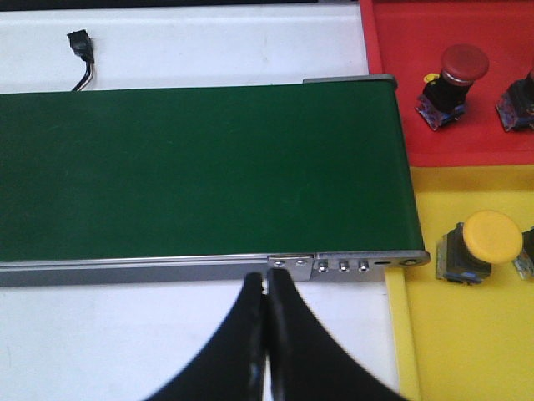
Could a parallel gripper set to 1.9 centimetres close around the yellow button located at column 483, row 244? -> No
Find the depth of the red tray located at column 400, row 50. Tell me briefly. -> About 44.9 centimetres from the camera.
